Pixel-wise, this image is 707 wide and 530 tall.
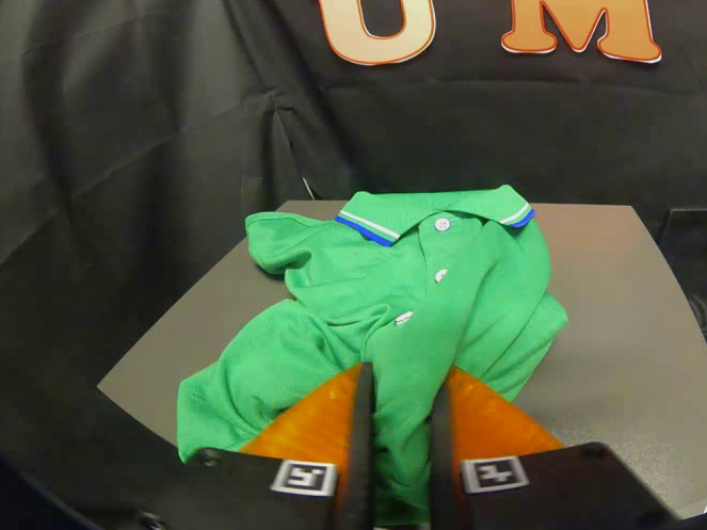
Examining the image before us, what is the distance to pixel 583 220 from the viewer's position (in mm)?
283

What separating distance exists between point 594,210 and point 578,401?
24.2cm

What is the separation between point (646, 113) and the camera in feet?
1.70

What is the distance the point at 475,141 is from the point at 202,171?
0.73 meters

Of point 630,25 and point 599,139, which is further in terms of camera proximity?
point 599,139

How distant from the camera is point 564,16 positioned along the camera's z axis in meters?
0.45

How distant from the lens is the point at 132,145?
667 millimetres

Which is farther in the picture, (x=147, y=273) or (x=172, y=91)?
(x=147, y=273)

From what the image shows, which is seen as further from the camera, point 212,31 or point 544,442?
point 212,31

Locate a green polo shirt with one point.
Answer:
(404, 293)

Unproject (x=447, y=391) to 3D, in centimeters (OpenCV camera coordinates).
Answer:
(3.3, 5.4, 11.7)

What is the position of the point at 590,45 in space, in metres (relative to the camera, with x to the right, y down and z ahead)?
(0.501, -0.546, 0.479)

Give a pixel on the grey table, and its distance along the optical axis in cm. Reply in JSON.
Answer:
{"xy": [628, 327], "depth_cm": 17.1}

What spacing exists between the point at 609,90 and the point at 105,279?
1.30m

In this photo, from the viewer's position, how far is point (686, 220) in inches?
9.89

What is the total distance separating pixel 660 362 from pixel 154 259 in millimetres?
975

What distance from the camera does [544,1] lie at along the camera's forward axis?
0.45 meters

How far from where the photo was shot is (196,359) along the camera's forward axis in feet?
0.76

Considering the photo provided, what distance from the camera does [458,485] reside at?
65mm
